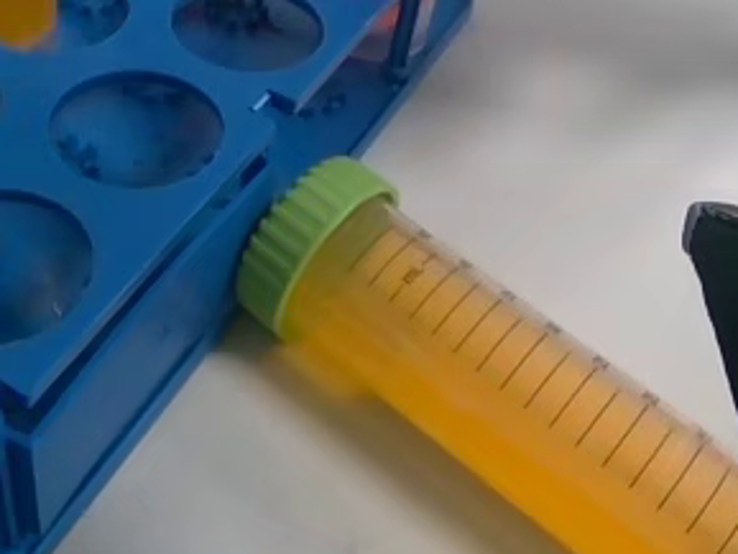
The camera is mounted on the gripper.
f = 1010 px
For pixel [105, 328] and pixel [563, 90], whose distance to the camera is larger?

pixel [563, 90]

How far would I have to move to get from pixel [159, 394] to pixel [463, 72] in a straight line? Give it in mm.

124

From the camera's viewpoint, is pixel [463, 72] closer in than pixel [208, 85]?

nope

Tell me how much more distant pixel [639, 215] is than pixel [192, 453]. Give it in mm.

57

Estimate the real-world distance between pixel [105, 328] and pixel [208, 85]. Give it in mm.

49

Find the distance between pixel [159, 394] and the camera. Give it in mm.

176

distance from pixel [192, 453] to pixel [639, 215]? Give it in mm.

116

